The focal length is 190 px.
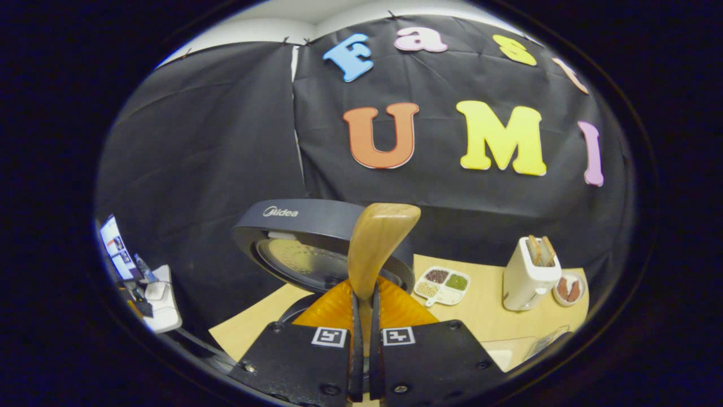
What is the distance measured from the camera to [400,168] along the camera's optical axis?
0.701 meters

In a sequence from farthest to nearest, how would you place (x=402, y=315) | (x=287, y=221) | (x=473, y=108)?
(x=473, y=108) → (x=287, y=221) → (x=402, y=315)

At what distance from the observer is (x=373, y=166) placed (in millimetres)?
739

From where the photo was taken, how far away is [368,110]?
2.170ft

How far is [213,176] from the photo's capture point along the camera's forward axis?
74.5cm

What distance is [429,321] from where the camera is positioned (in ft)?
0.242

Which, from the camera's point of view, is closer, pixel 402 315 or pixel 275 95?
pixel 402 315

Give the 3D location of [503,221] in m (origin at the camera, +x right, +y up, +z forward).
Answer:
(0.551, -0.065, 0.551)

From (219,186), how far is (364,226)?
3.437 feet

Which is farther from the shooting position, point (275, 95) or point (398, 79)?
point (275, 95)

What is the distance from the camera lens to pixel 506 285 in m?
0.381

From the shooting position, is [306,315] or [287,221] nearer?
[306,315]

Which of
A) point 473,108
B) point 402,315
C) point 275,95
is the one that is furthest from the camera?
point 275,95

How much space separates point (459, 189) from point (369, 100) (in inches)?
21.61

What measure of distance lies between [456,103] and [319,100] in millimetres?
631

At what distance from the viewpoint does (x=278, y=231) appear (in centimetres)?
13.2

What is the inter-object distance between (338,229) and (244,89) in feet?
3.497

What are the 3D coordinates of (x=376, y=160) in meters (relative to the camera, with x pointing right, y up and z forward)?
(0.058, 0.216, 0.727)

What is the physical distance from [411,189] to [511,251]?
1.812 ft

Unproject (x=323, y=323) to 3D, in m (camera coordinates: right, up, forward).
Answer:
(-0.020, -0.069, 0.076)

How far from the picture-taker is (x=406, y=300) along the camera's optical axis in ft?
0.327

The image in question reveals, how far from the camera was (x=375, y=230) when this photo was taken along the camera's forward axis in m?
0.091
